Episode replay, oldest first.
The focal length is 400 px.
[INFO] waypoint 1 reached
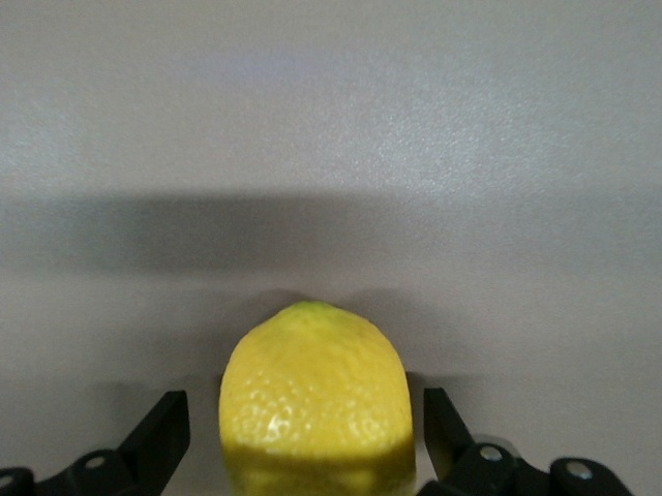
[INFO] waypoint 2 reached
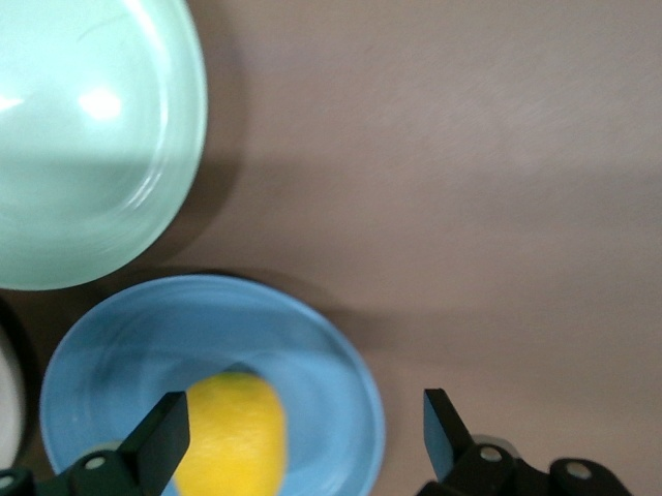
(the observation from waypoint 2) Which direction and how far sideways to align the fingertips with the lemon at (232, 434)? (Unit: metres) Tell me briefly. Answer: I'd say 0.039 meters to the left.
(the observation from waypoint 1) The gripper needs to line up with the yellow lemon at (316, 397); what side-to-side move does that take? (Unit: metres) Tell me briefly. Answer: Looks like 0.006 meters to the right.
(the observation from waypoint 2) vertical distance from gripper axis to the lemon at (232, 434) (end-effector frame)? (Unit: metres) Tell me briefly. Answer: Estimate: 0.037 meters down.
